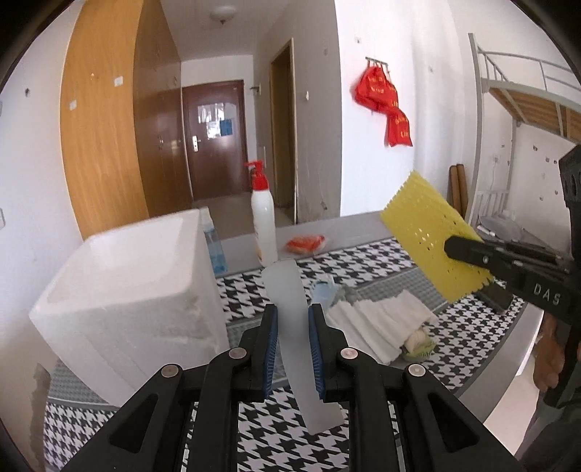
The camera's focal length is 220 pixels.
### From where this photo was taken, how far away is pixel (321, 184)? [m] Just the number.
1.720

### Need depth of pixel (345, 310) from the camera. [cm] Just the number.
29.0

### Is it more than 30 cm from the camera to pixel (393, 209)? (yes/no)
No

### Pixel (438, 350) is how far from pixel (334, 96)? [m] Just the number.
1.532

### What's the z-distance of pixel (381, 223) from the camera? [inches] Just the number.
23.8

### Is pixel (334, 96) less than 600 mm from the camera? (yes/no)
No

